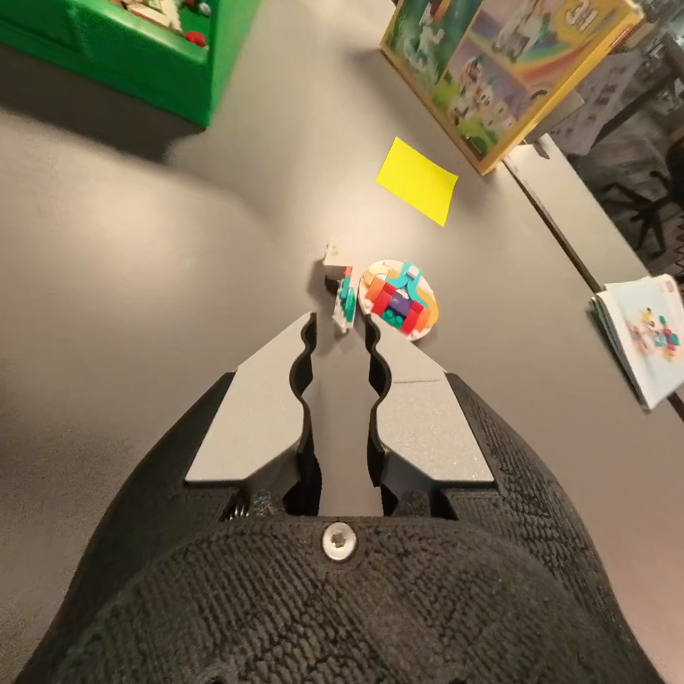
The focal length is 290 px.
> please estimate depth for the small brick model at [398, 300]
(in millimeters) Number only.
199
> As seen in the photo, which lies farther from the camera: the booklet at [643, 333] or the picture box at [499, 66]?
booklet
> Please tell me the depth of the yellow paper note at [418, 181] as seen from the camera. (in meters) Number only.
0.282
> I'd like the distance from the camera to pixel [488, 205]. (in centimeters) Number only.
31.6
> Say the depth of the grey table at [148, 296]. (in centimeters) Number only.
15.5
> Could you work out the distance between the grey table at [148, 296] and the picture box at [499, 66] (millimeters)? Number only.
365
